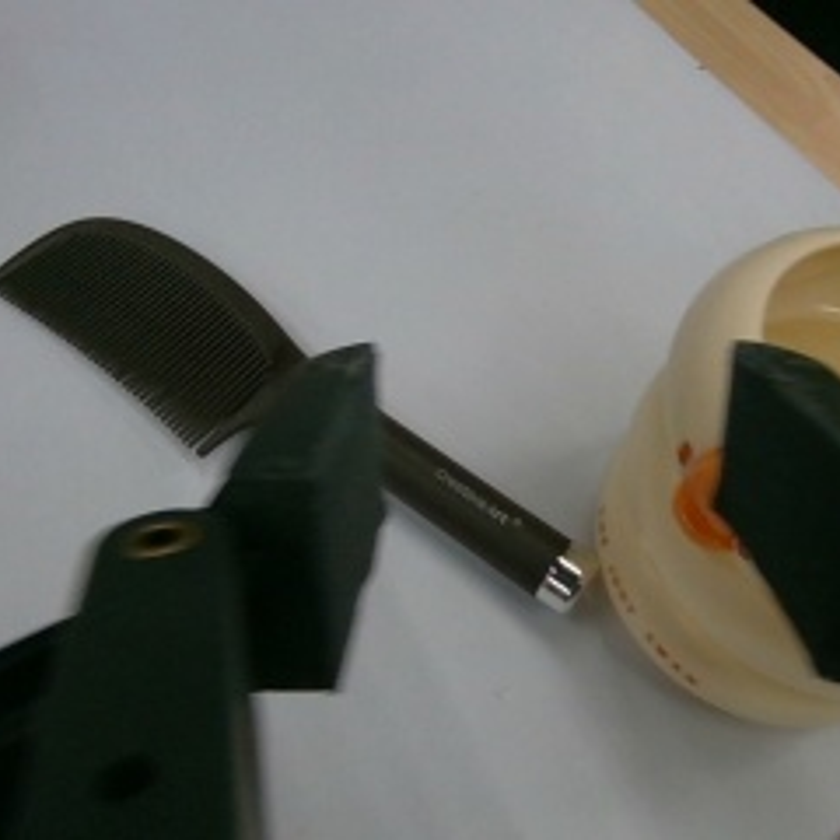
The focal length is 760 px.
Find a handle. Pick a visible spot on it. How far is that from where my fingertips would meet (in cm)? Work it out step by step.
Where the fingertips would meet: at (559, 463), depth ~ 11.2 cm
Handle: at (498, 530), depth ~ 21.2 cm
Ahead = object depth - fingertip depth = 21.2 - 11.2 = 10.0 cm
Right of the fingertips ~ -0.9 cm
Down from the fingertips ~ 2.4 cm
Total distance = sqrt(ahead**2 + right**2 + down**2) = sqrt(10.0**2 + (-0.9)**2 + 2.4**2) = 10.3 cm
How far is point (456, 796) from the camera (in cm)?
19.1
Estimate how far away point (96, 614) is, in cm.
6.3
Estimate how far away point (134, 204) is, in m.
0.277
